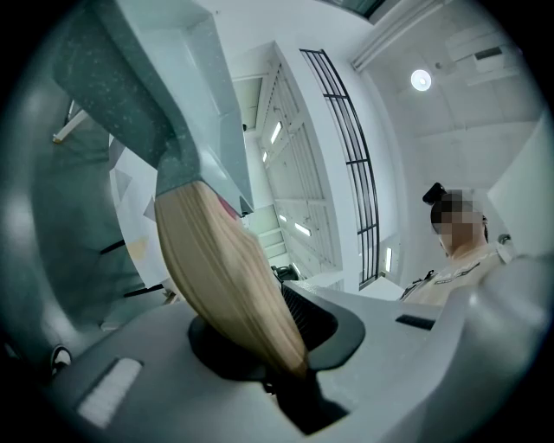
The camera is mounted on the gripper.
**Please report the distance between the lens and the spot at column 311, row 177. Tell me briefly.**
Looks like 2.39 m.

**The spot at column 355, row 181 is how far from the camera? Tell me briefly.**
The spot at column 355, row 181 sits about 1.87 m away.

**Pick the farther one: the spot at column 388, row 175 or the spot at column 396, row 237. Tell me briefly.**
The spot at column 396, row 237.

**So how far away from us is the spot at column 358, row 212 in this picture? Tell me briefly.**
That's 1.99 m.

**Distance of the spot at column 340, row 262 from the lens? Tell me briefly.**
Looks like 2.01 m.

